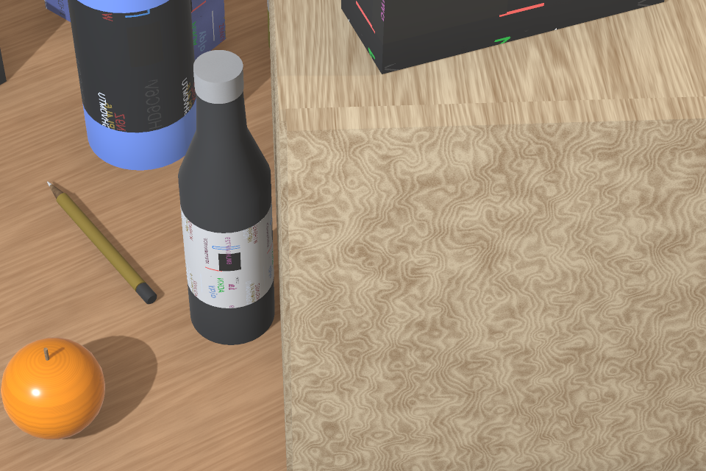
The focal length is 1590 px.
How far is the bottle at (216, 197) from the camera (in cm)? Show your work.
Physical size: about 5.8 cm
Opposite edges: (180, 199), (270, 196)
Size in pixels = sqrt((270 - 180)^2 + (199 - 196)^2) = 90 px
Distance = focal length * physical size / size in pixels = 1590 * 5.8 / 90 = 102.5 cm
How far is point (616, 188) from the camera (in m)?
0.829
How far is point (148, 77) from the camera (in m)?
1.157
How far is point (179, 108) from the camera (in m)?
1.198
